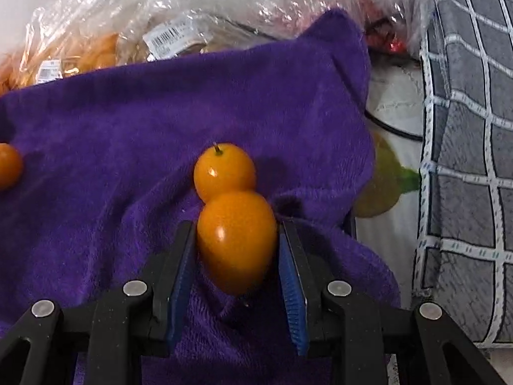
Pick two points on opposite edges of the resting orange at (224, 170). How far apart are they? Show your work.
Actual size ≈ 3.0 cm
Endpoints: (193, 179), (252, 162)
Size in pixels = √((252 - 193)² + (179 - 162)²) = 61 px
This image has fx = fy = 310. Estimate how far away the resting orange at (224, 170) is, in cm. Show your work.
Depth = focal length · actual size / size in pixels = 310 · 3.0 / 61 = 15.2 cm
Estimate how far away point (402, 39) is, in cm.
19.6
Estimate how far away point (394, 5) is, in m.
0.179
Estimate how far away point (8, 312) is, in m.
0.130
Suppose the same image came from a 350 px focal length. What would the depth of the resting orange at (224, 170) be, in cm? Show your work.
Depth = focal length · actual size / size in pixels = 350 · 3.0 / 61 = 17.2 cm
